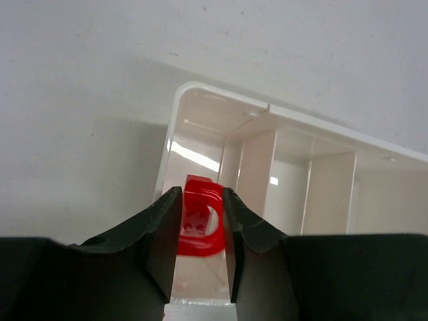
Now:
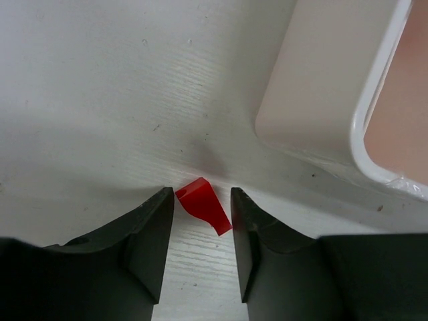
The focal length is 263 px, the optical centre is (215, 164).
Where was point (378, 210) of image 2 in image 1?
hidden
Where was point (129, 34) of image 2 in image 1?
[57, 207]
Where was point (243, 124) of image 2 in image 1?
hidden
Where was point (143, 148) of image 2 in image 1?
hidden
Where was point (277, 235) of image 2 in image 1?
on the gripper
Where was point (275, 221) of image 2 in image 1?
on the gripper
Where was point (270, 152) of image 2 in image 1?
hidden
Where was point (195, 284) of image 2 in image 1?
out of view
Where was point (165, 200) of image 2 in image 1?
on the gripper
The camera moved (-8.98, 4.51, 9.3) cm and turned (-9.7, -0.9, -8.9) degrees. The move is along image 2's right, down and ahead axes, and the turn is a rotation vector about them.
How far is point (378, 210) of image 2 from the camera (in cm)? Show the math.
In image 1: hidden, so can't triangulate
Depth by eye ≈ 20.2 cm
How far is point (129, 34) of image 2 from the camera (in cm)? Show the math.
In image 1: (57, 207)
Lens distortion: small
With the camera's turn undone = (57, 207) rotated by (9.7, 0.9, 8.9) degrees = (62, 138)
Disparity in y = 138 − 34 = 104 px
Pixels from centre = 138 − 164 = -26 px
Depth = (focal length × move down − pixels from centre × move ahead) / disparity = (263 × 4.51 − (-26) × 9.3) / 104 = (1186.13 − (-241.8)) / 104 = 1427.93 / 104 = 13.7 cm
